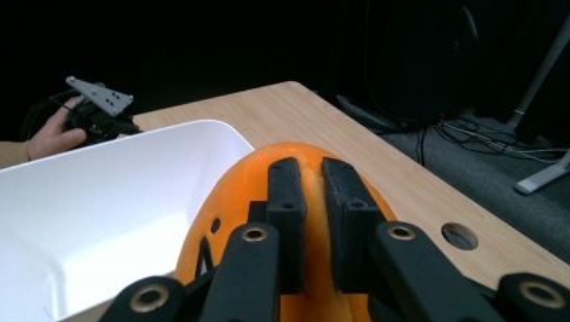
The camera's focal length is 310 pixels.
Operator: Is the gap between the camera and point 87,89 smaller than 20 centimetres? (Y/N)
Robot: N.
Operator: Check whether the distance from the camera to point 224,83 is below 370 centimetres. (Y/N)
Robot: Y.
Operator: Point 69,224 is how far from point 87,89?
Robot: 19.0 centimetres.
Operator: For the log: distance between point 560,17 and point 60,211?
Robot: 230.8 centimetres.
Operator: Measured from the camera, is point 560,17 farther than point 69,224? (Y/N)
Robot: Y.
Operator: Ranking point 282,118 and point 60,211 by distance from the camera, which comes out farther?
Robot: Point 282,118.
